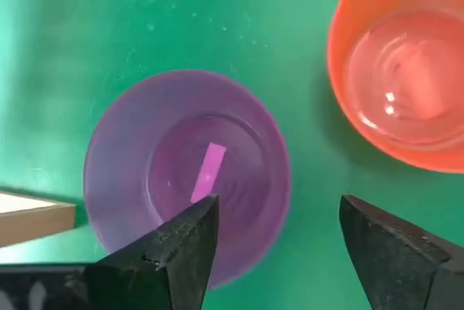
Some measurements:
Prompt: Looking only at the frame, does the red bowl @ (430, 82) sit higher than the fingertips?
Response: yes

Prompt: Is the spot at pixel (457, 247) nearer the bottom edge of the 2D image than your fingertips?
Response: yes

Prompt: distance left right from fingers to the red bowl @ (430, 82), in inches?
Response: right 3.8 inches

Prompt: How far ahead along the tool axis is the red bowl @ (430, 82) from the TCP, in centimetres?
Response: 7.7 centimetres

